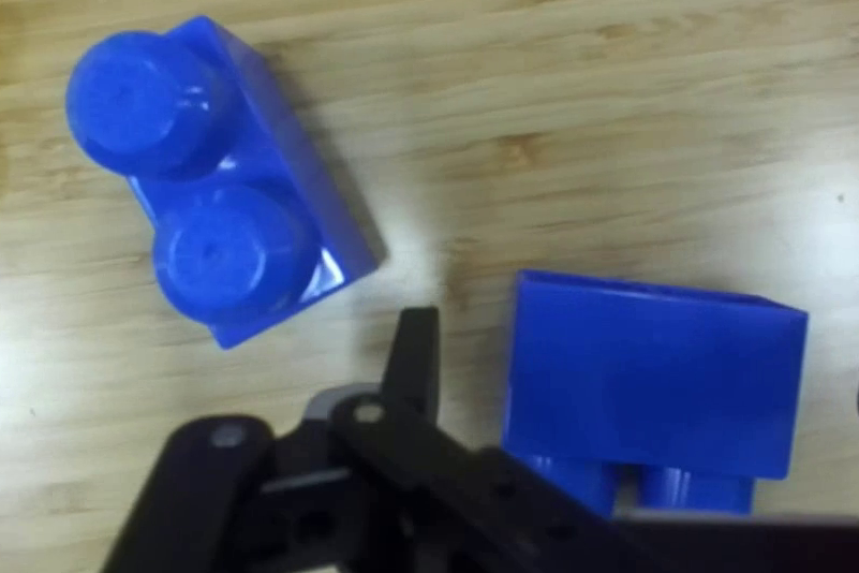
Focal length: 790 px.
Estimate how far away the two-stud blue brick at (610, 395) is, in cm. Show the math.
Real size ≈ 6.2 cm
Edge pixels: (506, 384), (796, 417)
Apparent size = √((796 − 506)² + (417 − 384)²) = 292 px
Distance = focal length × real size / apparent size = 790 × 6.2 / 292 = 16.8 cm
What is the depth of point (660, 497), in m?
0.173
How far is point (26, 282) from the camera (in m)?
0.198
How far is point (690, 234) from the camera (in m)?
0.199
